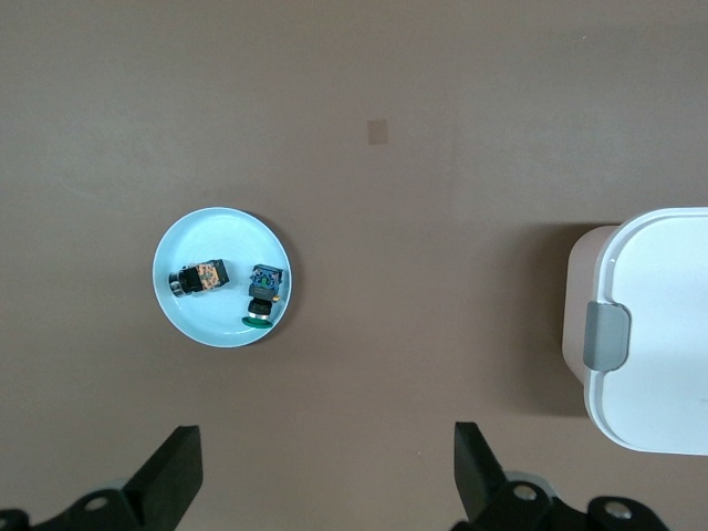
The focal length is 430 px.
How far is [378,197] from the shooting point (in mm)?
541

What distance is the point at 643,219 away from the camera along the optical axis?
38.2 cm

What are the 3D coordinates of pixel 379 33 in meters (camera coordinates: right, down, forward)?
(0.027, -0.285, 0.512)

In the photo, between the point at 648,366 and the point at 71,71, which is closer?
the point at 648,366

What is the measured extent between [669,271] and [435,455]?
1.209ft

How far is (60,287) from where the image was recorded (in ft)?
1.930

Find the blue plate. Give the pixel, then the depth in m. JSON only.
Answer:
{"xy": [189, 321], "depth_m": 0.577}

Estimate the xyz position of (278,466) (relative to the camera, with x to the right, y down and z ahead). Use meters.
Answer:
(-0.112, 0.278, 0.605)

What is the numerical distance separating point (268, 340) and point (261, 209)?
17.5 centimetres

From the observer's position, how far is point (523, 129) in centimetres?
51.7

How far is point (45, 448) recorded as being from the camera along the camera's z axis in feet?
2.052

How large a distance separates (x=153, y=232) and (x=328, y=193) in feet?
0.791

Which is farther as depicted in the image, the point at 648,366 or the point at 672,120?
the point at 672,120

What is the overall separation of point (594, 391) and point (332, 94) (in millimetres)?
437

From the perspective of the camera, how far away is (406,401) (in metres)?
0.578

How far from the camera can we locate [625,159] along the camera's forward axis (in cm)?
51.5

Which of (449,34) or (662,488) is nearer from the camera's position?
(449,34)

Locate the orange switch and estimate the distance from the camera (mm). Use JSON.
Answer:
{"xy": [200, 278], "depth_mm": 544}

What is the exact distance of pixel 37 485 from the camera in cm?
63.5
